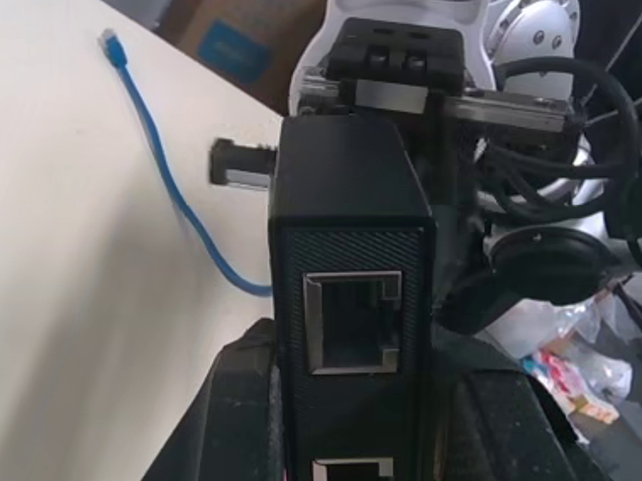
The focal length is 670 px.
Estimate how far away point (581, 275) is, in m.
0.337
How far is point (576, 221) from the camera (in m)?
0.336
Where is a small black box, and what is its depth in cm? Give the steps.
Position in the image: (348, 310)
Edges: (278, 339), (427, 339)
Span in the image = 427 - 278 = 149 px
Real span: about 1.9 cm
Depth = focal length * real span / span in the image = 670 * 1.9 / 149 = 8.5 cm
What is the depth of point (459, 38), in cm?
17.4
